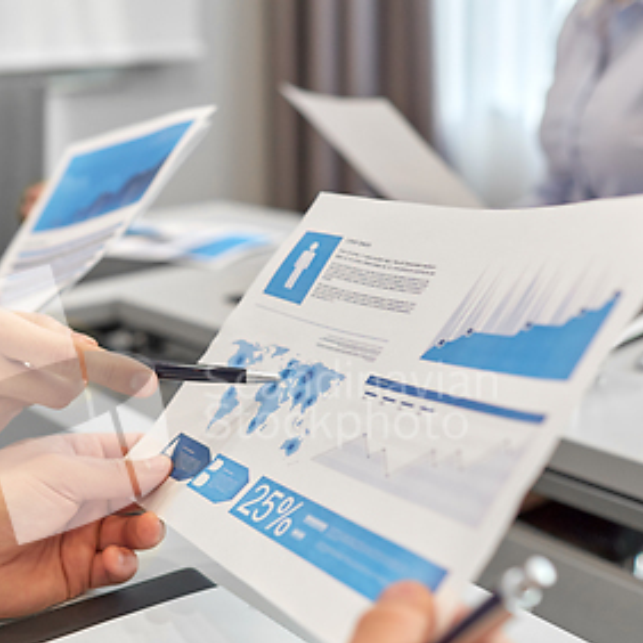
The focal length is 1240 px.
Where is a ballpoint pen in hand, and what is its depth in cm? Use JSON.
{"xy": [489, 616], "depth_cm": 43.5}
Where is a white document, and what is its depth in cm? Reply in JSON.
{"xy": [402, 388], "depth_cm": 57.0}
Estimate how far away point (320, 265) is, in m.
0.645
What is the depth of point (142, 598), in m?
0.652
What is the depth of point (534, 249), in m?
0.555
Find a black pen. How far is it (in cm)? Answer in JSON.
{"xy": [206, 372], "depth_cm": 64.8}
